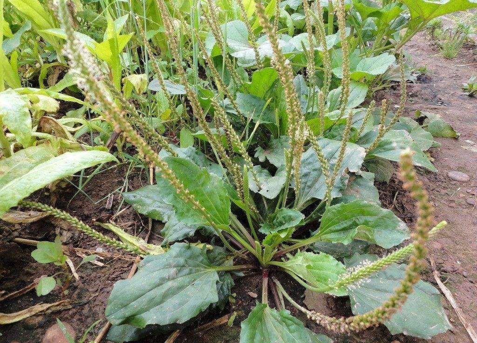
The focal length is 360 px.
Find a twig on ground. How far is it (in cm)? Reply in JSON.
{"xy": [213, 324], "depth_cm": 35.7}
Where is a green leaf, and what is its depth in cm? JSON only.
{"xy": [165, 288], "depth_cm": 33.3}
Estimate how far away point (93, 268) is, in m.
0.391
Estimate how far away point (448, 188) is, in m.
0.541
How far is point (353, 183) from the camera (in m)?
0.432
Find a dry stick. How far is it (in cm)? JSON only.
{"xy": [76, 250], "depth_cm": 40.1}
